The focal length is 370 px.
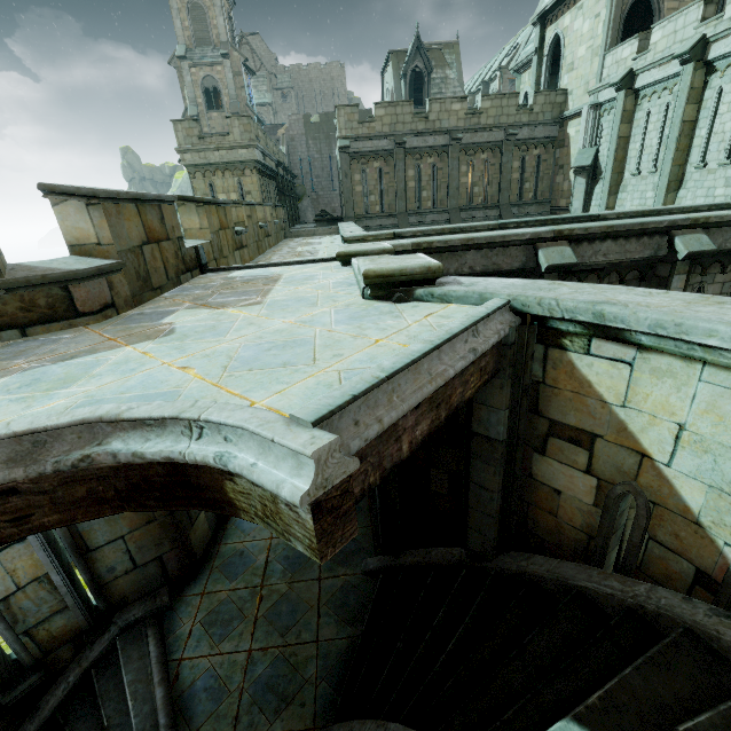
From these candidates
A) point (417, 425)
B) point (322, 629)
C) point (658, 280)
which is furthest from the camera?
point (658, 280)

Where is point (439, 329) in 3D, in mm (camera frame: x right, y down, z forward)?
(588, -287, 2916)

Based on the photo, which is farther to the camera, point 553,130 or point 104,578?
point 553,130

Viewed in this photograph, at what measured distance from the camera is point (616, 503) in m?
3.58

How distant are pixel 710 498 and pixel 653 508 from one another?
488 mm

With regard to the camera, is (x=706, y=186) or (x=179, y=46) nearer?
(x=706, y=186)

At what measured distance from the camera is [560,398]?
3680mm

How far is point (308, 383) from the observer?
241 cm

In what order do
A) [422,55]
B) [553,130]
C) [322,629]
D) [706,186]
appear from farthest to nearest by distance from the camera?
[422,55], [553,130], [706,186], [322,629]

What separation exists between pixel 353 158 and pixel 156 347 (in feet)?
70.4

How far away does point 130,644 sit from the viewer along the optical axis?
5.21m

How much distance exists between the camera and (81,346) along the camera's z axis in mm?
3561

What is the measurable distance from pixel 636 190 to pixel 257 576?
838 inches

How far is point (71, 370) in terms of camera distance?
2.97 meters

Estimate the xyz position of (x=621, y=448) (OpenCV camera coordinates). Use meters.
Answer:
(2.37, 0.77, 3.39)

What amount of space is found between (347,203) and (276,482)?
22652mm

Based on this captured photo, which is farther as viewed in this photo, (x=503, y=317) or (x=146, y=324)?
(x=146, y=324)

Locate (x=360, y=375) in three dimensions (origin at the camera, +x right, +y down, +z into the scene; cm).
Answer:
(-3, 6, 224)

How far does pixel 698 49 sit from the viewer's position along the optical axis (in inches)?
512

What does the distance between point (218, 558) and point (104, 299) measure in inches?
185

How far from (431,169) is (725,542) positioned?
2303 cm

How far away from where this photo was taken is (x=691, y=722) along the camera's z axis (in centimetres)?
212

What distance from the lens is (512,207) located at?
23.0 m
